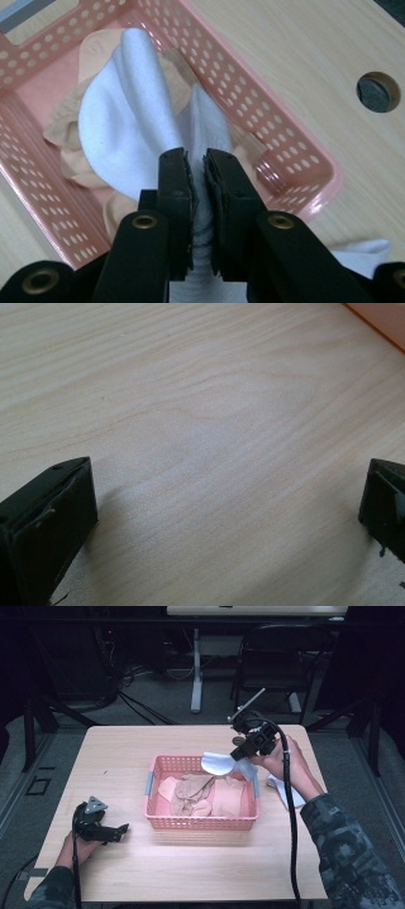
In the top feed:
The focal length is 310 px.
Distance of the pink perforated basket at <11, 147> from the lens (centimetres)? 26.3 cm.
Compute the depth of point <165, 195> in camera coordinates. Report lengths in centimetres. Somewhere near 7.7 cm.
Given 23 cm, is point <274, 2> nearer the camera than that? No
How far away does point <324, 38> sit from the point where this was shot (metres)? Its depth is about 0.371 m.
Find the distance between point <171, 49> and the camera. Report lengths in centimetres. About 32.7 cm from the camera.
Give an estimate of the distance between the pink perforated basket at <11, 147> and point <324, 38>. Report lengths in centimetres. Looks like 35.5 cm.
